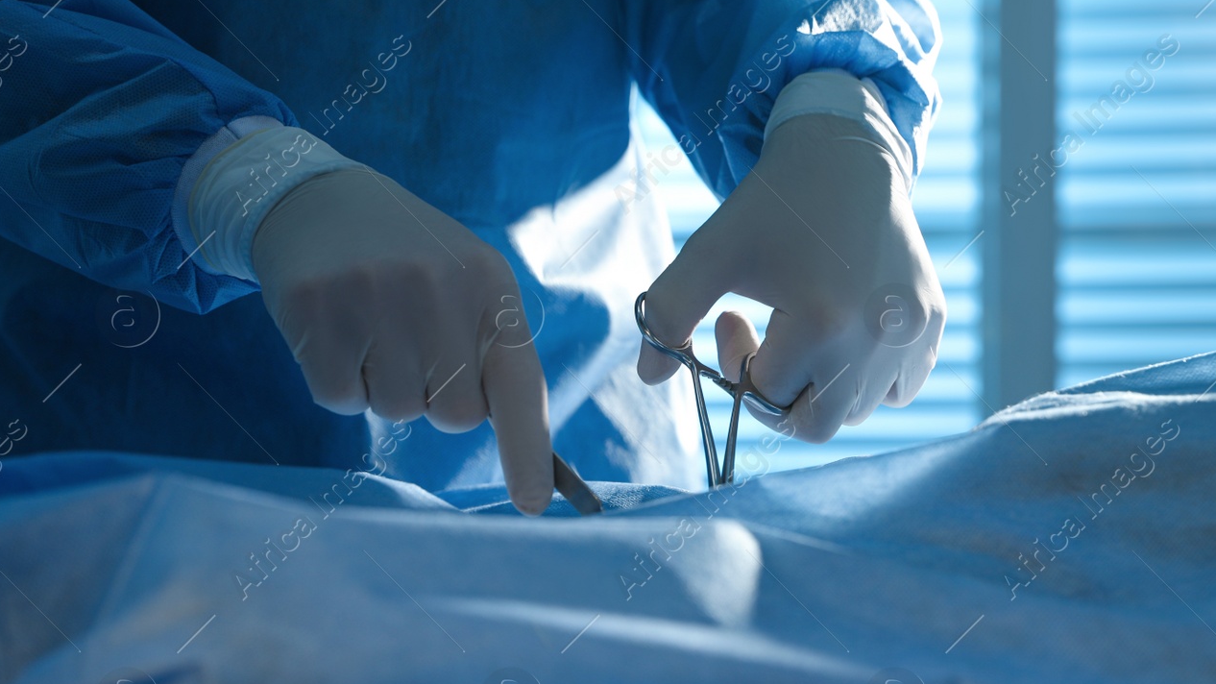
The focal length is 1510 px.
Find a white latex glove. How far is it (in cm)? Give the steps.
Location: (404, 317)
Edges: (281, 200), (552, 458)
Span in pixels = √((552 - 281)² + (458 - 200)²) = 374 px
True span ≈ 15.3 cm
Distance from the camera = focal length × true span / span in pixels = 1510 × 15.3 / 374 = 61.8 cm
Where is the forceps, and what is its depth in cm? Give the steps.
Location: (698, 397)
Edges: (643, 290), (735, 471)
Span in pixels = √((735 - 643)² + (471 - 290)²) = 203 px
True span ≈ 8.6 cm
Distance from the camera = focal length × true span / span in pixels = 1510 × 8.6 / 203 = 64.0 cm
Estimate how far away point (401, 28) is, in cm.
77.7
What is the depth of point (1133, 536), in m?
0.48
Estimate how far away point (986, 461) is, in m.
0.51
